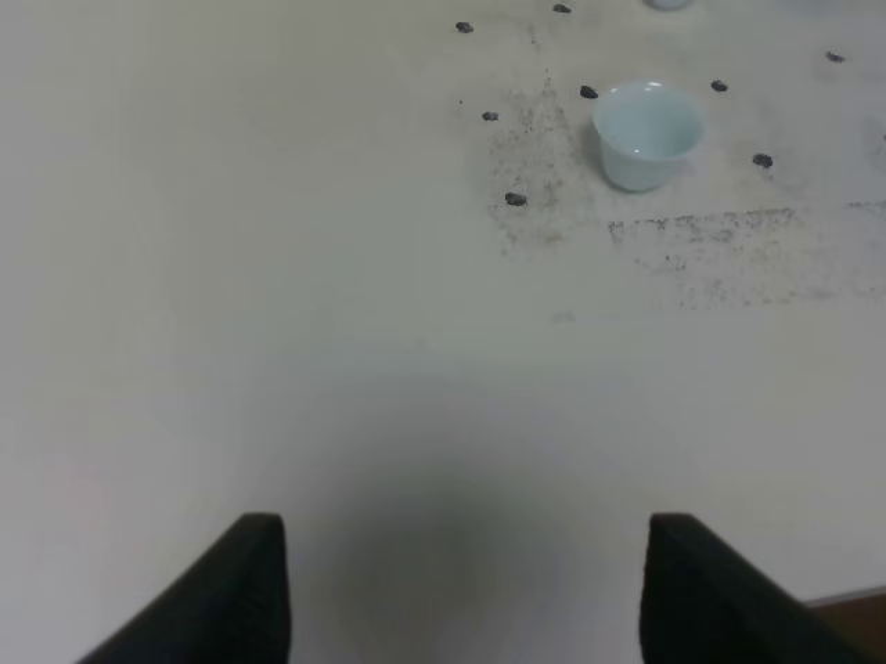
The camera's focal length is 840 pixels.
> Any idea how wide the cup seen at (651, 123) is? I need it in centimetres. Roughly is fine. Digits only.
5
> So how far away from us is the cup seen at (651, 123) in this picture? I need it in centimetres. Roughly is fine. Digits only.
44
